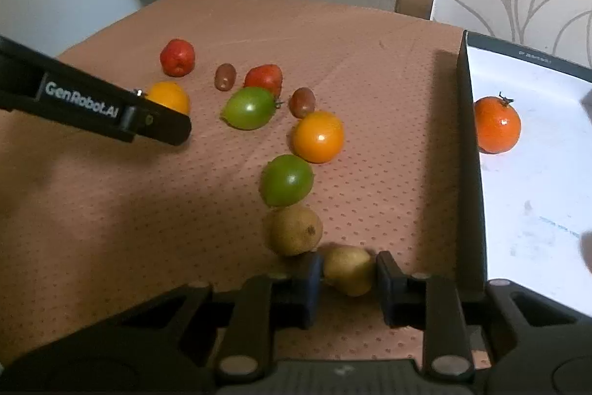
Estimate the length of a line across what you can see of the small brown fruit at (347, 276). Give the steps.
Physical size ≈ 2.1 cm
Edges: (347, 245), (347, 296)
Apparent size = 296 − 245 = 51 px
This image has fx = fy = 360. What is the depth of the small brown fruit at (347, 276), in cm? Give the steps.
Distance from the camera = focal length × physical size / apparent size = 360 × 2.1 / 51 = 14.8 cm
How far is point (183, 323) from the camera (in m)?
0.067
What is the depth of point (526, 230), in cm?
19.6
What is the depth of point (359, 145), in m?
0.243
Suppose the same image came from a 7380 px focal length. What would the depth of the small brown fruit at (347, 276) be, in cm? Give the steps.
Distance from the camera = focal length × physical size / apparent size = 7380 × 2.1 / 51 = 303.9 cm
